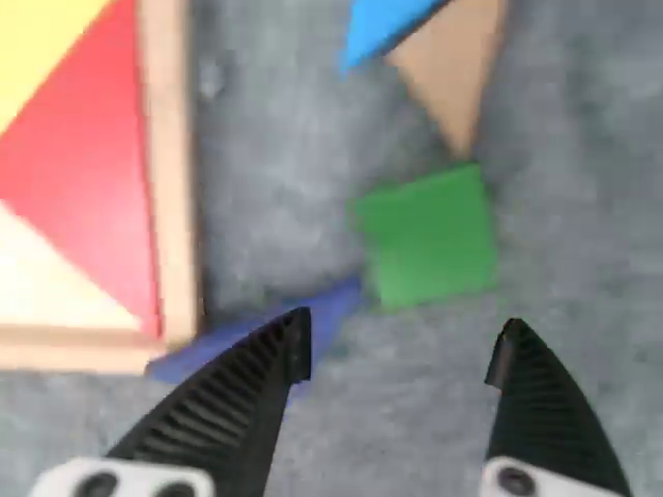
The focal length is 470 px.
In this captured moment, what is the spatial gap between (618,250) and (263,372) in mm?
115

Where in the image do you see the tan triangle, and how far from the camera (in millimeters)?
(451,78), 121 millimeters

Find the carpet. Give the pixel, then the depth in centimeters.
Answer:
(581,207), 14.0 centimeters

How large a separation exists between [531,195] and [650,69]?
44 millimetres

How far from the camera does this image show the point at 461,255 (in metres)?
0.136

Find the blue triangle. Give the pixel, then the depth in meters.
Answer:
[390, 27], 0.117 meters

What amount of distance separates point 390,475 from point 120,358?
108 millimetres

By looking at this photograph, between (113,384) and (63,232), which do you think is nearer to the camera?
(63,232)

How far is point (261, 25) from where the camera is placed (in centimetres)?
12.4

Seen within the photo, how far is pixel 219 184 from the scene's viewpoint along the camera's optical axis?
141 millimetres

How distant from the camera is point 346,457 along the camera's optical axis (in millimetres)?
177

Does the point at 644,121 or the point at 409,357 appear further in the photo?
the point at 409,357

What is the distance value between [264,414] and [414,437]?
0.097 meters

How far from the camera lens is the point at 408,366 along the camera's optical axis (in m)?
0.162

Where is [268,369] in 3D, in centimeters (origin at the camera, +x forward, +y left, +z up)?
(10.1, 1.2, -2.7)

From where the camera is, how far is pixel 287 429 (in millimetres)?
173

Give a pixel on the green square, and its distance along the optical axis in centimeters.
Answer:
(424,237), 13.5 centimeters

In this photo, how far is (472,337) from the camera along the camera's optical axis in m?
0.158

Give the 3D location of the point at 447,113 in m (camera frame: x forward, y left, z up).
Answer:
(0.124, -0.032, 0.034)

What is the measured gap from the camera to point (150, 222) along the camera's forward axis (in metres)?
0.136

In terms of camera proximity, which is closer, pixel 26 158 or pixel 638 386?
pixel 26 158
